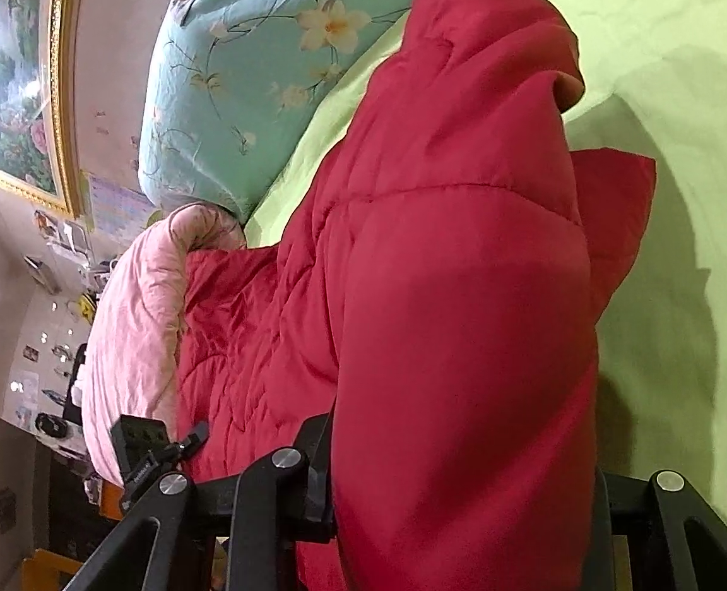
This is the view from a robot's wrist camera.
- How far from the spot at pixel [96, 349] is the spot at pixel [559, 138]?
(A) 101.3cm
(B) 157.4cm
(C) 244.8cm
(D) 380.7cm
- A
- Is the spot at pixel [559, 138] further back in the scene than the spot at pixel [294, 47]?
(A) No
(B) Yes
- A
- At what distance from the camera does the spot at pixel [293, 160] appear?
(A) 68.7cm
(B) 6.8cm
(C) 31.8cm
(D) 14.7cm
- A
